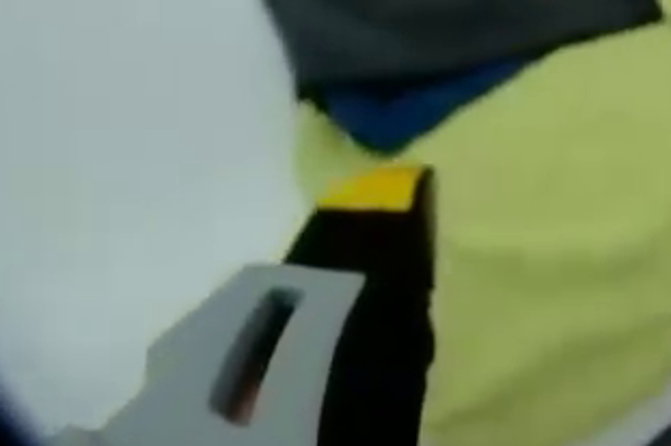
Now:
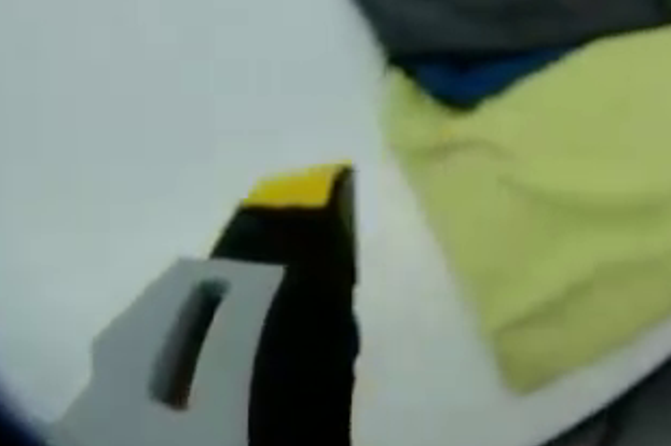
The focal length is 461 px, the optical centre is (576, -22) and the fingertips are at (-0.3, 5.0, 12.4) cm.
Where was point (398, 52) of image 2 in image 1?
[309, 83]
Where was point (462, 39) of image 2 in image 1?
[392, 60]
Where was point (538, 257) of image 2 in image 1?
[490, 333]
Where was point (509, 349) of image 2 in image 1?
[458, 443]
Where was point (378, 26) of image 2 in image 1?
[293, 50]
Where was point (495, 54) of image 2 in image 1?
[428, 78]
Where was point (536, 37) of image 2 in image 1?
[482, 51]
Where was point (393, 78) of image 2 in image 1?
[304, 115]
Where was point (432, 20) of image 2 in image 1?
[357, 38]
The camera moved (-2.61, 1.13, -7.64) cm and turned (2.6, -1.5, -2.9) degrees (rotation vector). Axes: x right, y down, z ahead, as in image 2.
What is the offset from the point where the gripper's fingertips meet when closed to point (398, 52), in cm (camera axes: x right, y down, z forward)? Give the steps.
Match in image 1: (309, 83)
Lens distortion: too large to triangulate
Depth: about 30.9 cm
Right of the camera: about -12.8 cm
Down from the camera: about 5.3 cm
Offset = (right, down, depth) - fingertips = (-12.8, 5.3, 30.9) - (-0.3, 5.0, 12.4) = (-12.5, 0.3, 18.5) cm
Would the fingertips close on that exact spot? no
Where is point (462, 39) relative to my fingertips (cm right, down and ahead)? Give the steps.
Match in image 1: (392, 60)
Lens distortion: too large to triangulate
Depth: about 34.8 cm
Right of the camera: about -8.8 cm
Down from the camera: about 4.8 cm
Offset = (right, down, depth) - fingertips = (-8.8, 4.8, 34.8) - (-0.3, 5.0, 12.4) = (-8.5, -0.2, 22.4) cm
Would the fingertips close on that exact spot? no
